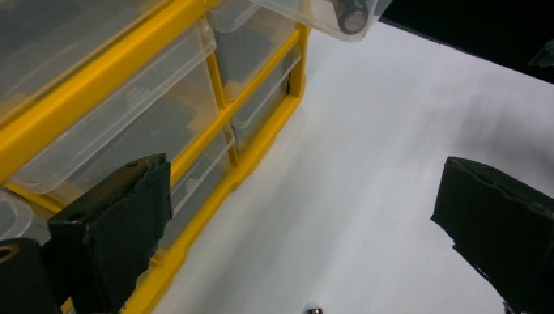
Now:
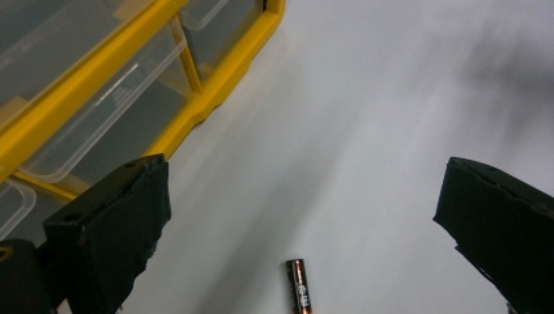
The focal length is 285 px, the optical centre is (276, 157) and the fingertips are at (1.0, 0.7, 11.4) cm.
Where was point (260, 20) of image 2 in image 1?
[284, 102]
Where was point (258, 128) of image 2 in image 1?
[282, 193]
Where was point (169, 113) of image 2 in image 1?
[213, 184]
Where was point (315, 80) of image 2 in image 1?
[330, 151]
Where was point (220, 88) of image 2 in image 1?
[253, 160]
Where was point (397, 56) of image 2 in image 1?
[399, 130]
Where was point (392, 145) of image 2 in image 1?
[395, 209]
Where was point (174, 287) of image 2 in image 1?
out of view
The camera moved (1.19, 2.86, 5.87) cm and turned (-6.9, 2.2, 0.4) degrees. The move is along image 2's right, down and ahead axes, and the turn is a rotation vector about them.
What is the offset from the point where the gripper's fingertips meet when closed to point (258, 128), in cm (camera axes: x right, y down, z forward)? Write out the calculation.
In image 1: (282, 193)
Lens distortion: small
Corrected for the turn = (282, 193) rotated by (6.9, -2.2, -0.4) degrees = (271, 158)
Shift in y = 158 - 128 = 30 px
Pixels from centre = 158 - 157 = 1 px
Depth = (focal length * move down - pixels from centre * move ahead) / shift = (285 * 2.86 - 1 * 5.87) / 30 = (815.1 - 5.87) / 30 = 809.23 / 30 = 27.0 cm
Right of the camera = (x - centre x) * depth / focal length = (258 - 276) * 27.0 / 285 = -1.7 cm
Down from the camera = (y - centre y) * depth / focal length = (128 - 157) * 27.0 / 285 = -2.7 cm
Offset = (right, down, depth) - fingertips = (-1.7, -2.7, 27.0) - (1.0, 0.7, 11.4) = (-2.7, -3.4, 15.6) cm
Would the fingertips close on that exact spot? no
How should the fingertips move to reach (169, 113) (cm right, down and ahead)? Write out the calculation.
In image 1: (213, 184)
Lens distortion: small
Corrected for the turn = (213, 184) rotated by (6.9, -2.2, -0.4) degrees = (202, 150)
Shift in y = 150 - 113 = 37 px
Pixels from centre = 150 - 157 = -7 px
Depth = (focal length * move down - pixels from centre * move ahead) / shift = (285 * 2.86 - (-7) * 5.87) / 37 = (815.1 - (-41.09)) / 37 = 856.19 / 37 = 23.1 cm
Right of the camera = (x - centre x) * depth / focal length = (169 - 276) * 23.1 / 285 = -8.7 cm
Down from the camera = (y - centre y) * depth / focal length = (113 - 157) * 23.1 / 285 = -3.6 cm
Offset = (right, down, depth) - fingertips = (-8.7, -3.6, 23.1) - (1.0, 0.7, 11.4) = (-9.7, -4.3, 11.7) cm
Would the fingertips close on that exact spot? no
